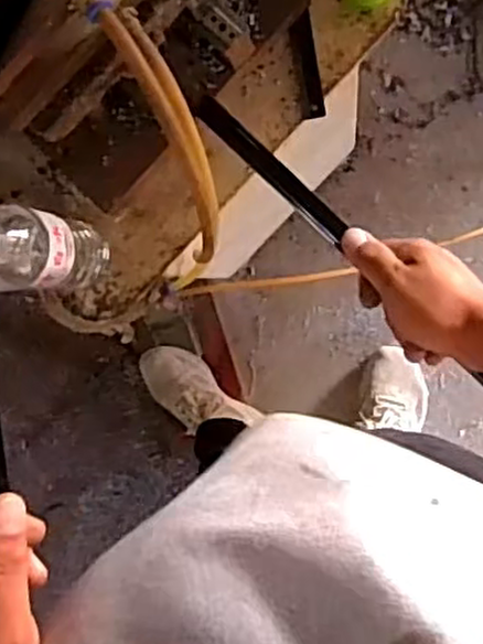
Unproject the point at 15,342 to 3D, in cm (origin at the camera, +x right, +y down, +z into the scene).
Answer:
(-45.2, 3.7, 157.1)

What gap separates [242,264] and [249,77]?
848 mm

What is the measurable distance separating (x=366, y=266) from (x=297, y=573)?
0.310 m

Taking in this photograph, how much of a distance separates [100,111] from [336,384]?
1.010 metres

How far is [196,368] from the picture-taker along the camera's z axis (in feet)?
4.804

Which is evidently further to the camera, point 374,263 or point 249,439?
point 374,263

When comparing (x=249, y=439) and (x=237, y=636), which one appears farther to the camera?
(x=249, y=439)

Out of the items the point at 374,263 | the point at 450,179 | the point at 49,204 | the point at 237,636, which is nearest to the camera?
the point at 237,636

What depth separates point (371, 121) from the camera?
1.496 m

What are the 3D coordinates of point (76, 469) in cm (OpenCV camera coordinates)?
(-33.1, 28.7, 160.5)

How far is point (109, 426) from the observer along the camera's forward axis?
160.3 centimetres

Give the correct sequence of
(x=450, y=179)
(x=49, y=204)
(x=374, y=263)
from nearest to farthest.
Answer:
(x=374, y=263) → (x=49, y=204) → (x=450, y=179)

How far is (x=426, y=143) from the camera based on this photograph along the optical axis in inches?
58.14

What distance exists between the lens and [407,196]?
149.1cm

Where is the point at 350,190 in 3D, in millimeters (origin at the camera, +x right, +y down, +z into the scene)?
(208, -257, 1511)

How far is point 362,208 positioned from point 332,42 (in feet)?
2.808

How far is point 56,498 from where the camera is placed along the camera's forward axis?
159.8 centimetres

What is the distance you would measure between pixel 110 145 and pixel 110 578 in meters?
0.361

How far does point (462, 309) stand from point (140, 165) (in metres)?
0.284

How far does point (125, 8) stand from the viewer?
1.580 feet

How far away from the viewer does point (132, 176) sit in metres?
0.657

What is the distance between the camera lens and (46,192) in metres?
0.723
